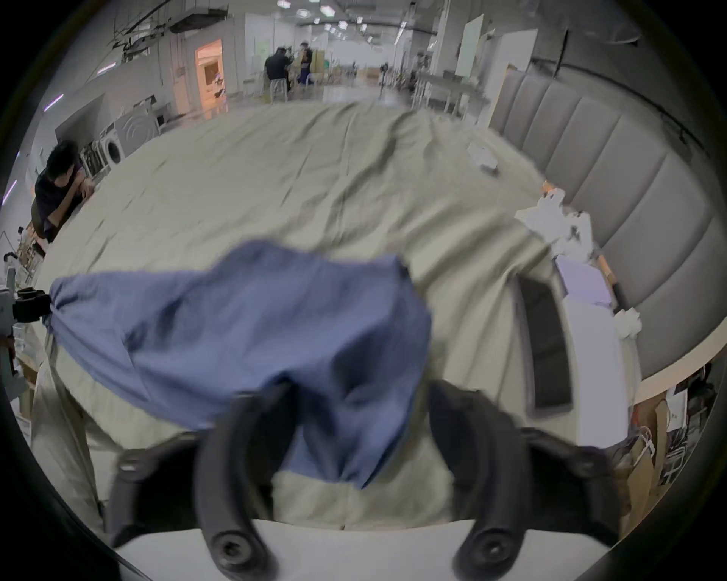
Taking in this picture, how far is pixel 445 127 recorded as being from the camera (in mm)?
543

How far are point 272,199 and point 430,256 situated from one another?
0.212 metres

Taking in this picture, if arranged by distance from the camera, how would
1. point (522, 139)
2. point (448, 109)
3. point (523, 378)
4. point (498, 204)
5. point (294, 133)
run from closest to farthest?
point (523, 378)
point (498, 204)
point (294, 133)
point (522, 139)
point (448, 109)

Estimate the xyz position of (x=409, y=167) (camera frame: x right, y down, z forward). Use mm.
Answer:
(79, -214, 328)

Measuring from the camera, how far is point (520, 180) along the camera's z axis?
1.284ft

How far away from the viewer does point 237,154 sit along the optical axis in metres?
0.334

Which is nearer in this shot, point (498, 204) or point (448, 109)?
point (498, 204)

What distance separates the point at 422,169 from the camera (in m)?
0.329

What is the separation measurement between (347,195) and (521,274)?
9.58 inches

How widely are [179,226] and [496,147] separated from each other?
84.0 cm

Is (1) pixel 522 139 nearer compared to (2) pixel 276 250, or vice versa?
(2) pixel 276 250

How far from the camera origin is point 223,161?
319mm

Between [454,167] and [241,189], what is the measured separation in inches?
15.06

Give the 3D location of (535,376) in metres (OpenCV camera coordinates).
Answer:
(0.165, 0.083, 0.153)

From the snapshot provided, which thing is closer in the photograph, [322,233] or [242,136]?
[322,233]

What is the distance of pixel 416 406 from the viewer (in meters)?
0.144

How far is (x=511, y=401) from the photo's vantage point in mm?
145

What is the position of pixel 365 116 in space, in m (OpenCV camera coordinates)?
(0.006, -0.530, 0.512)

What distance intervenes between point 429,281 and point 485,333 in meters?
0.074

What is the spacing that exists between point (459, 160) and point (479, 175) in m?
0.061

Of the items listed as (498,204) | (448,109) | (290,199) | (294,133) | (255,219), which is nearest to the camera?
(255,219)

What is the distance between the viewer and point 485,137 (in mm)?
569

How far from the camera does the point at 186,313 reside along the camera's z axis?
0.527 ft
